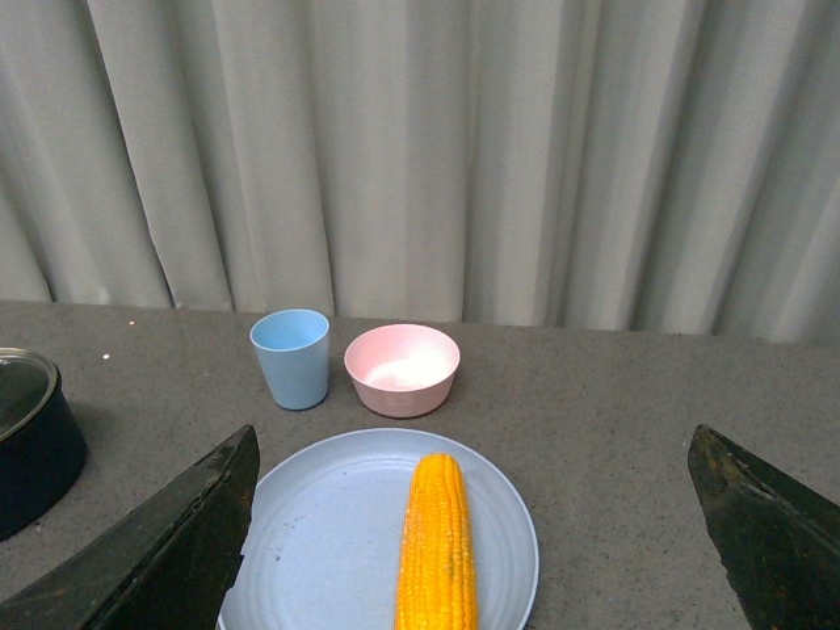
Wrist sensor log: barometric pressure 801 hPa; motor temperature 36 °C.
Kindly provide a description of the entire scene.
A light grey plate holding a yellow ear of corn rests on a dark grey speckled surface, with a light blue cup and a pink bowl behind it. A dark, lidded pot is partly visible at the left edge, and pale grey curtains hang in the background. Two dark gripper fingers extend into view from the left and right sides.
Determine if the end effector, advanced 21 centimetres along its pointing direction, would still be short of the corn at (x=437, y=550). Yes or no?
No
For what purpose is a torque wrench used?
A torque wrench is used to tighten fasteners to a specified torque.
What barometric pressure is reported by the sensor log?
The reported barometric pressure is 801 hPa.
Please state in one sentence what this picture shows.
The picture shows an ear of yellow corn on a light grey plate, with a blue cup, a pink bowl and a dark pot nearby on a grey surface.
